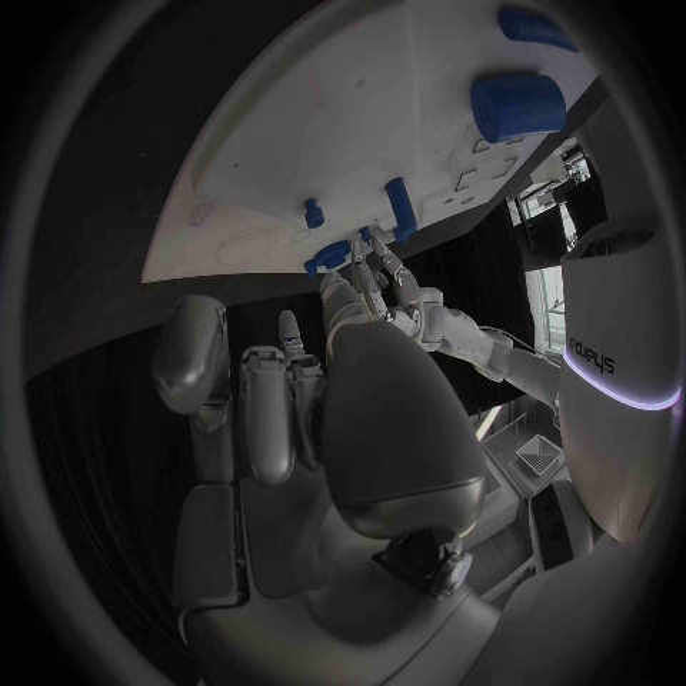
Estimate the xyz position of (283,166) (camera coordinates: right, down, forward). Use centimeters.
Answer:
(-2.8, -7.2, 8.1)

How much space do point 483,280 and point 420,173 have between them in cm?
144.9

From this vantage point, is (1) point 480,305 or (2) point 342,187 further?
(1) point 480,305

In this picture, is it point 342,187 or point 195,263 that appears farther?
point 195,263

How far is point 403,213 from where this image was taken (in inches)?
5.31

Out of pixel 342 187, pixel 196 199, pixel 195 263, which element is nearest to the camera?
pixel 196 199

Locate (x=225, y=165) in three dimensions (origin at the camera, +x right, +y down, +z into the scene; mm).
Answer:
(-50, -62, 62)

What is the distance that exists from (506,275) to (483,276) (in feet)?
0.64

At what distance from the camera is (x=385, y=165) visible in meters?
0.11

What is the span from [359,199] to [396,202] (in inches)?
1.24

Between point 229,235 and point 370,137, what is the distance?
0.401ft

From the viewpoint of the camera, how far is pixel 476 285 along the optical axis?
1.20 metres

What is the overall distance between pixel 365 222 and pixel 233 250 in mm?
165

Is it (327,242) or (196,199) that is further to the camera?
(327,242)

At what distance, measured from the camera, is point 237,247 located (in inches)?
6.36

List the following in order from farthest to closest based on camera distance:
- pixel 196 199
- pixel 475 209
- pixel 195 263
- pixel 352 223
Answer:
pixel 475 209
pixel 352 223
pixel 195 263
pixel 196 199

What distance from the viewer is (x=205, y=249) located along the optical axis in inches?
5.23

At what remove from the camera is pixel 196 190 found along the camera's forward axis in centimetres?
6.5

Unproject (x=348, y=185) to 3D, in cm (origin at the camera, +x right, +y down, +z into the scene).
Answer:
(0.7, -8.9, 11.9)

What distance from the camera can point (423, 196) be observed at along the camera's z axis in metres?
0.21

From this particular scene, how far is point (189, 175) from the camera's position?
0.07 m

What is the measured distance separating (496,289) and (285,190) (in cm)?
162.7

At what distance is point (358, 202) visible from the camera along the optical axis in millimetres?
150
